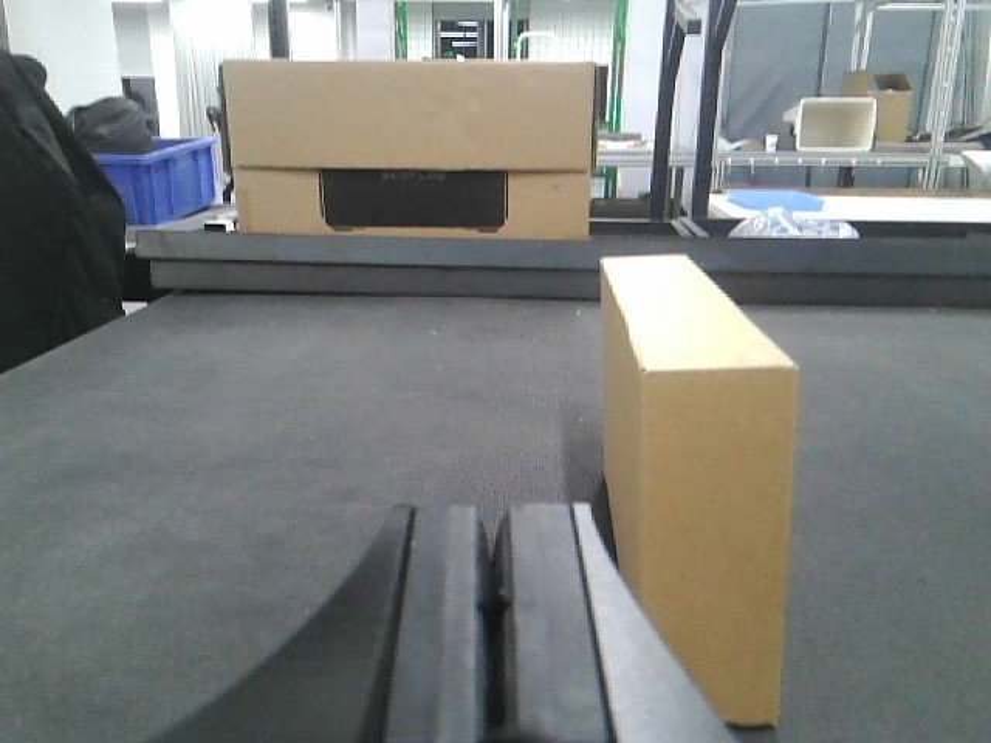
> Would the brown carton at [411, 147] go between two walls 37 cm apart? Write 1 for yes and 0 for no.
1
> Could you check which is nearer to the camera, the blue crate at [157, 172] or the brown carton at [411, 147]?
the brown carton
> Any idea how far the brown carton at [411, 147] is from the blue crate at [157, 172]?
0.87 m
